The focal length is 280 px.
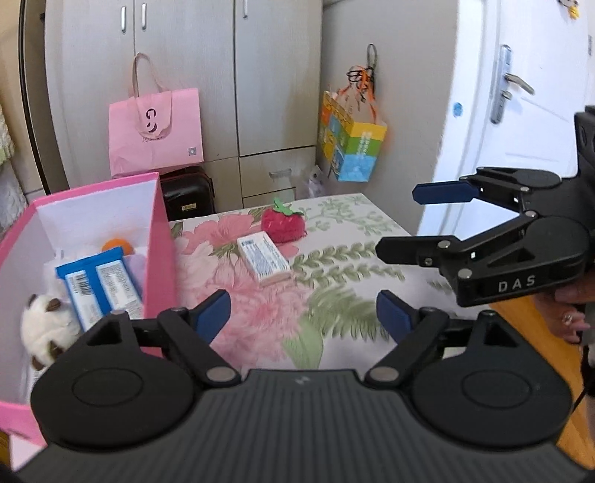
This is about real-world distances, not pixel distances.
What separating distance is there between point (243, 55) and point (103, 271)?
91.4cm

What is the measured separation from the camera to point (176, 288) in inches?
12.00

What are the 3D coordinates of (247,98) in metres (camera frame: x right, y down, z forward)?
(-0.200, -0.498, 0.952)

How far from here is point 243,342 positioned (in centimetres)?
25.5

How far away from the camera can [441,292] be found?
0.318m

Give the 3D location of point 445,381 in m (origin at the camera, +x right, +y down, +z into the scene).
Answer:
(0.034, 0.036, 0.052)

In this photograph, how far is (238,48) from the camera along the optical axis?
82.4 centimetres

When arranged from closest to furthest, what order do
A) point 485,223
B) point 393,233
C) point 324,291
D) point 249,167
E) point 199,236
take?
point 324,291, point 199,236, point 393,233, point 485,223, point 249,167

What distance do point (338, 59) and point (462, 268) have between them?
102.7cm

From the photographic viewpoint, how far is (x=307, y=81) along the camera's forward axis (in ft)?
3.314

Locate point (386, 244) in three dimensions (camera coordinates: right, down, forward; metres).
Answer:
(0.054, 0.009, 0.169)

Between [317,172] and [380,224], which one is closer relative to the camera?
[380,224]

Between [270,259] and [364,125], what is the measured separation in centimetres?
53.7

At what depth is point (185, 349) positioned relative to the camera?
70 mm

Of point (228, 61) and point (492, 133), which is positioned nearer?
point (492, 133)

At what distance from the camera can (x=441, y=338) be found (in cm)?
7.8

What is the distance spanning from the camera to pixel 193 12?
672 mm

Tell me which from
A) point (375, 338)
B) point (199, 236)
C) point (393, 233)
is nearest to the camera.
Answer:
point (375, 338)

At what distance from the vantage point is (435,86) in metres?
0.533

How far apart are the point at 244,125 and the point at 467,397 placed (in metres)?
1.088

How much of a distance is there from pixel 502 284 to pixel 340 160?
0.736 metres

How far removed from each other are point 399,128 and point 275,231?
1.705ft

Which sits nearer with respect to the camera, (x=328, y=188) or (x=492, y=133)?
(x=492, y=133)
